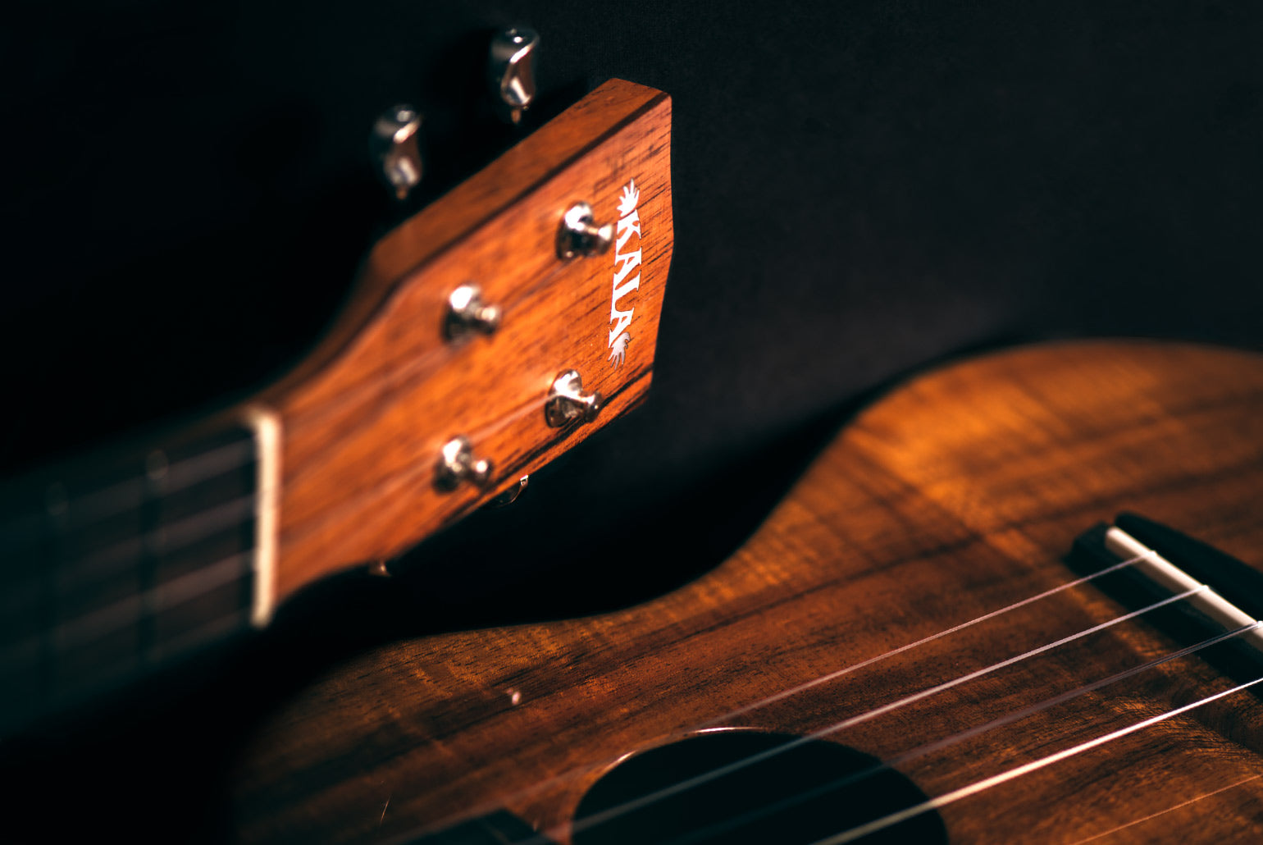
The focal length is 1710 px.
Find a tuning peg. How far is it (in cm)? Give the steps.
Position in the image: (513, 70)
Edges: (510, 123), (516, 27)
Apparent span = sqrt((516 - 510)^2 + (123 - 27)^2) = 96 px
Actual span ≈ 1.8 cm
Distance = focal length * actual span / apparent span = 1710 * 1.8 / 96 = 32.1 cm
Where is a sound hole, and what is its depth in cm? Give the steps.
Position in the image: (750, 796)
Edges: (584, 796), (925, 796)
Apparent span = 925 - 584 = 341 px
Actual span ≈ 6.6 cm
Distance = focal length * actual span / apparent span = 1710 * 6.6 / 341 = 33.1 cm
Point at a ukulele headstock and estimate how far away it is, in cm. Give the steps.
Position in the image: (479, 341)
Edges: (263, 614), (668, 98)
Apparent span = sqrt((668 - 263)^2 + (614 - 98)^2) = 656 px
Actual span ≈ 11.5 cm
Distance = focal length * actual span / apparent span = 1710 * 11.5 / 656 = 30.0 cm
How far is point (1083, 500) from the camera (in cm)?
41.3
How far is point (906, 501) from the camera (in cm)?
41.2
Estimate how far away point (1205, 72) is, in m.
0.454
